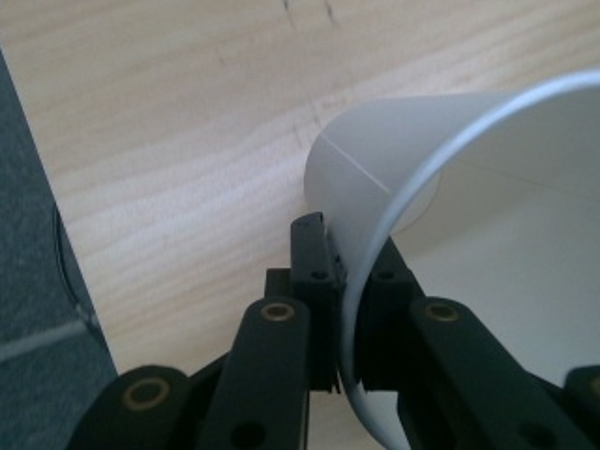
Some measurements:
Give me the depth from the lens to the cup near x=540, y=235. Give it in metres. Depth: 0.153 metres.
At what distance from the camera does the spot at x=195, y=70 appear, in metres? Depth: 0.210 metres.
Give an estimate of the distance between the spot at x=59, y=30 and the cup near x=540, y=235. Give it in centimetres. ~24.6 centimetres
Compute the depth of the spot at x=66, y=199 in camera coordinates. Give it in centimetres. Approximately 20.2 centimetres.
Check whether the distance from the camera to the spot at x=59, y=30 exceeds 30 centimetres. No.
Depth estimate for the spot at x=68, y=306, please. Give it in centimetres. Its depth is about 78.8 centimetres.
